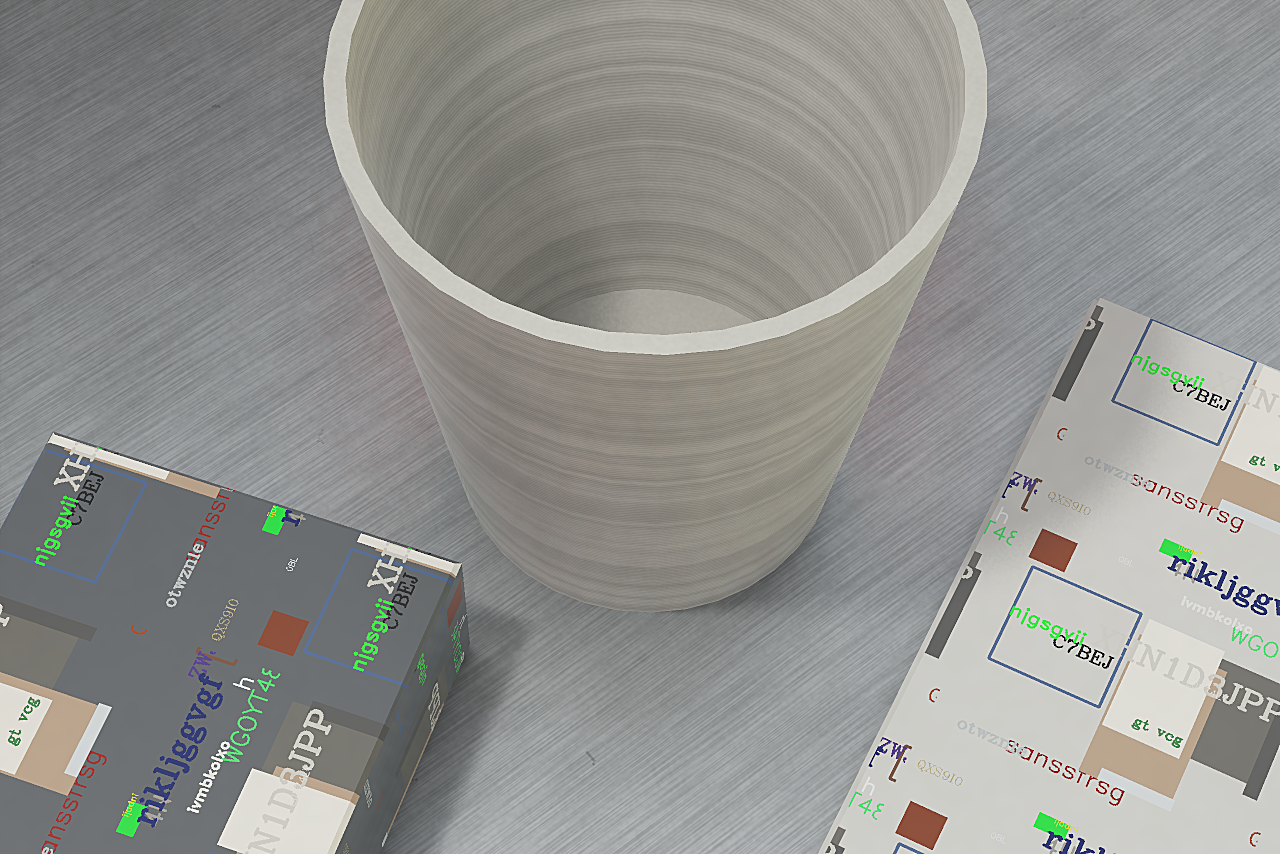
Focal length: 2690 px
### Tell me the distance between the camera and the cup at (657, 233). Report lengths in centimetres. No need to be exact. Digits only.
45

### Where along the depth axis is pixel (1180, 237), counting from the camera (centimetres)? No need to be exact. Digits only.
47

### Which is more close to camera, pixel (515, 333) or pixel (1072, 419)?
pixel (515, 333)

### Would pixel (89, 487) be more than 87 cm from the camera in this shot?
nope

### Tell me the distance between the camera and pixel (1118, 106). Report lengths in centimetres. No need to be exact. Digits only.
49

